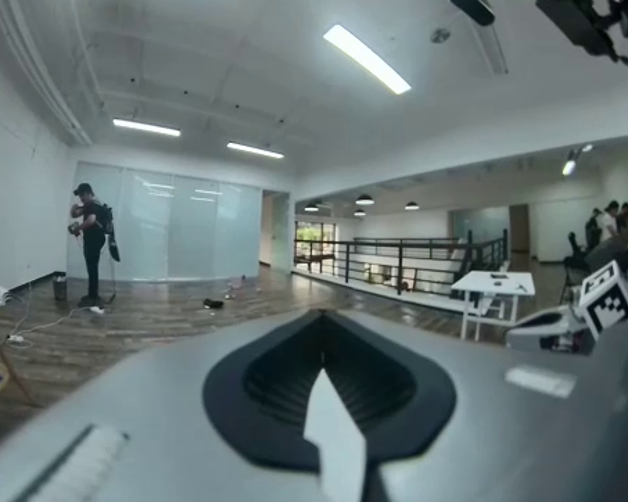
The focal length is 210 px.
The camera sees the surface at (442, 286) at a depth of 343.3 centimetres.
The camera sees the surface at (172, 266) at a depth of 387.3 centimetres.
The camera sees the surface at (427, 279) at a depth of 368.6 centimetres.
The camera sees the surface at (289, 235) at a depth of 539.1 centimetres.
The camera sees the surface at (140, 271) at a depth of 349.2 centimetres.
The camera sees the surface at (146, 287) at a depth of 319.5 centimetres.
